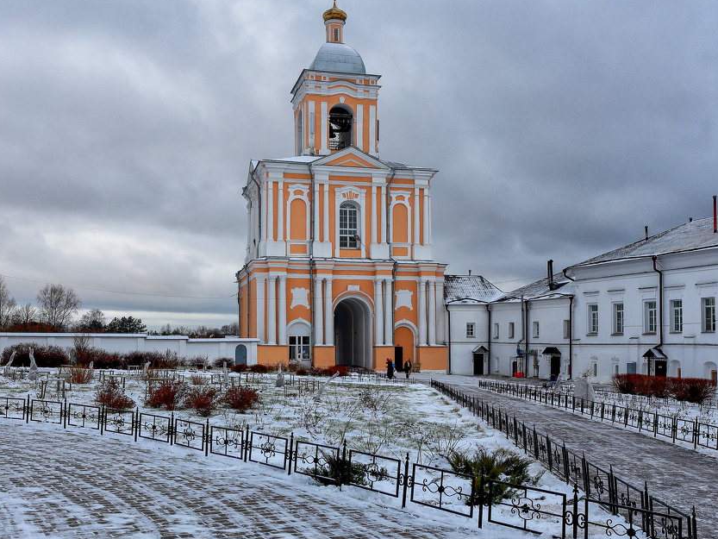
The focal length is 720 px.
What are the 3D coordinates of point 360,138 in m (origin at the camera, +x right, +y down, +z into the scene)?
(0.12, -8.58, 47.55)

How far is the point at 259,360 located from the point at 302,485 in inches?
1204

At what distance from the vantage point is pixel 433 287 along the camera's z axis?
45.6 meters

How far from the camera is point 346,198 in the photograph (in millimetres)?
45066

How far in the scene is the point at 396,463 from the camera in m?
12.4

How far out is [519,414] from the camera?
20554 mm

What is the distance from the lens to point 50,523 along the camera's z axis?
8.47m

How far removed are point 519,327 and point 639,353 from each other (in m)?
11.8

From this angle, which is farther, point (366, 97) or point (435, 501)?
point (366, 97)

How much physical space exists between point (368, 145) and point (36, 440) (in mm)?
35990

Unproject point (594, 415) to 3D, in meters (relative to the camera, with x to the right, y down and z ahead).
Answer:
(6.80, 4.21, 20.80)

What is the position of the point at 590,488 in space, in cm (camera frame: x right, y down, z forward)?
(363, 342, 1122)

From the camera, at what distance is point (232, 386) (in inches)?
839

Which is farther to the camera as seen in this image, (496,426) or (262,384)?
(262,384)

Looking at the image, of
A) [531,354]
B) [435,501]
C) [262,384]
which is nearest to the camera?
[435,501]

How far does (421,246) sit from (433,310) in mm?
4224

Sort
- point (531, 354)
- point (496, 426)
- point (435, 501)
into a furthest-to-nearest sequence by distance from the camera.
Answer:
point (531, 354) → point (496, 426) → point (435, 501)

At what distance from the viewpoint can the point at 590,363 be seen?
36.8 meters

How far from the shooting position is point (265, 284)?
1686 inches

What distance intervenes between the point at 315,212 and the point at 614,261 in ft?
58.7

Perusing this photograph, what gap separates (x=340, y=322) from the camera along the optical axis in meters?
52.4

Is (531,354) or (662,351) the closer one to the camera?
(662,351)

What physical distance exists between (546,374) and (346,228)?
49.4ft
